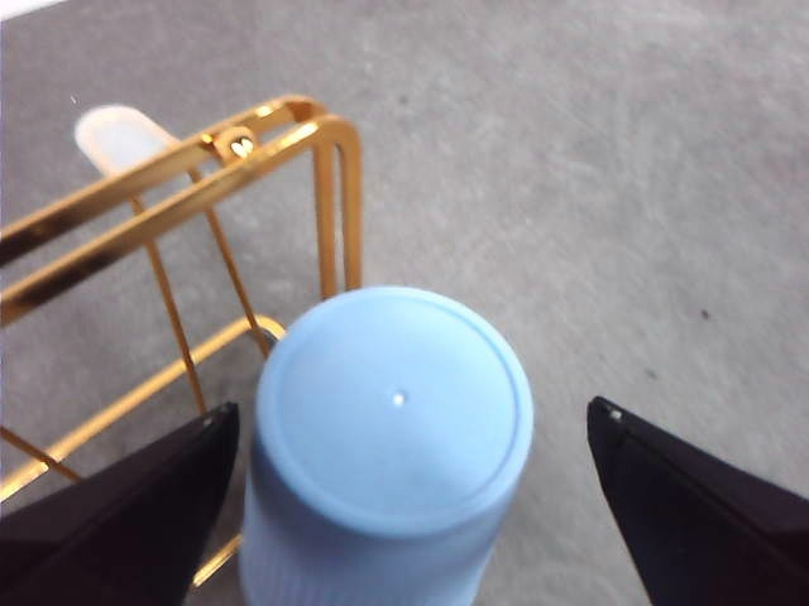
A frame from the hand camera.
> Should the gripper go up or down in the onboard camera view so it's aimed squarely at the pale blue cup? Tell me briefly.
Up, toward the pale blue cup.
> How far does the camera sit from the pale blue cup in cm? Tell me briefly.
Looks like 11 cm.
